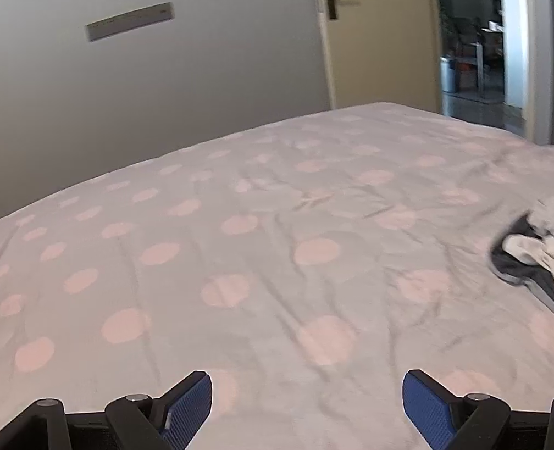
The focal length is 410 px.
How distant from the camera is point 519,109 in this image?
271.9 centimetres

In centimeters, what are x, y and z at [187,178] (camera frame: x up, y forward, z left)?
(11.6, 98.4, 22.0)

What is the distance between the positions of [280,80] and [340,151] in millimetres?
1183

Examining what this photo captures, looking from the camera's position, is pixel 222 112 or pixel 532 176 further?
pixel 222 112

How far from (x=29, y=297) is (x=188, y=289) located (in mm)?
322

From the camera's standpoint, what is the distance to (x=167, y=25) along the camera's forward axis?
5.767 ft

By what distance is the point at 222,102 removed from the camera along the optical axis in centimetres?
195.5

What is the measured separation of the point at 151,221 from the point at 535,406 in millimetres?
712

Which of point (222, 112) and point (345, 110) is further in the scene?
point (222, 112)

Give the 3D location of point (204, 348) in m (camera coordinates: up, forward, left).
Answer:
(-0.137, 0.439, 0.083)

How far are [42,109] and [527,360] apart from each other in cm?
204.5

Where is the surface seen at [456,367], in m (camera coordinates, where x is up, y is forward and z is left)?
(-0.136, 0.354, -0.175)

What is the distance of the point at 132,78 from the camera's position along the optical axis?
1.788 m

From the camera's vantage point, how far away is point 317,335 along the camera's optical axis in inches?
16.72

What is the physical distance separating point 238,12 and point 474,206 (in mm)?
1653

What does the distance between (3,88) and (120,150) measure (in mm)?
710

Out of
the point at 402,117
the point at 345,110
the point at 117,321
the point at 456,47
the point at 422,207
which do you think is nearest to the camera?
the point at 117,321

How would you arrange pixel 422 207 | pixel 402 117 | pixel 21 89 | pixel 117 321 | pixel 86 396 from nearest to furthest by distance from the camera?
pixel 86 396 < pixel 117 321 < pixel 422 207 < pixel 402 117 < pixel 21 89

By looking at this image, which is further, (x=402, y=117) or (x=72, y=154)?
(x=72, y=154)

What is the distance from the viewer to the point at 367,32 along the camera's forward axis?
1.990 metres

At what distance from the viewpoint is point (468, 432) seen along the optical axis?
0.238 ft

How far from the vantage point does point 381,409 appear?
0.325 m

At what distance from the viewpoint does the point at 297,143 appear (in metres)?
1.088
